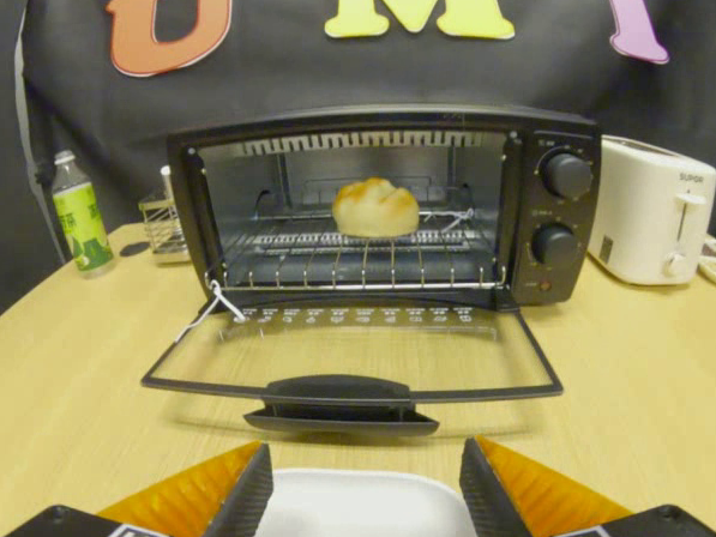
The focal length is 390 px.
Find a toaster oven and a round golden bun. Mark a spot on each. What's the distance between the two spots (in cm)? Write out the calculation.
Toaster oven: pixel (352, 329), depth ≈ 32.5 cm
Round golden bun: pixel (373, 205), depth ≈ 31.3 cm
Offset in the image plane ≈ 12.0 cm
Depth offset = 32.5 - 31.3 = 1.2 cm
Straight-line distance = √(offset in the image plane² + depth offset²) = √(12.0² + 1.2²) = 12.1 cm
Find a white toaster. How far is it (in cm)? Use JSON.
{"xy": [655, 181], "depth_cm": 29.1}
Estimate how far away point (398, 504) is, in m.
0.177
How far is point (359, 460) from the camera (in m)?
0.207
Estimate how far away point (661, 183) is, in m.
0.289
